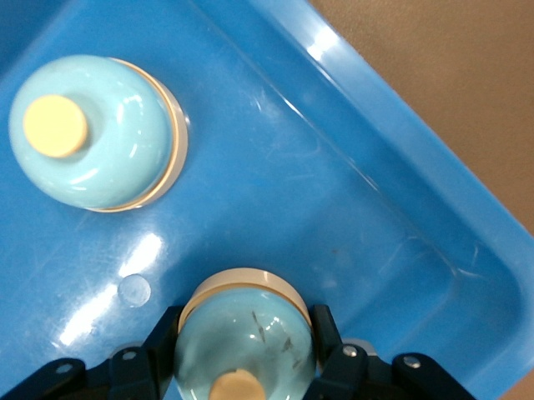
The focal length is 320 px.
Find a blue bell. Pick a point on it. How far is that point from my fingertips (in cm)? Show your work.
Where the fingertips would meet: at (247, 318), depth ≈ 16.4 cm
Blue bell: at (247, 334), depth ≈ 11.5 cm
Ahead = object depth − fingertip depth = 11.5 − 16.4 = -4.9 cm
Right of the fingertips ≈ 0.3 cm
Down from the fingertips ≈ -1.2 cm
Total distance = √(ahead² + right² + down²) = √((-4.9)² + 0.3² + (-1.2)²) = 5.1 cm
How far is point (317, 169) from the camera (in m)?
0.15
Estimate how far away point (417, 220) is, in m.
0.14
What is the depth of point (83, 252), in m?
0.15
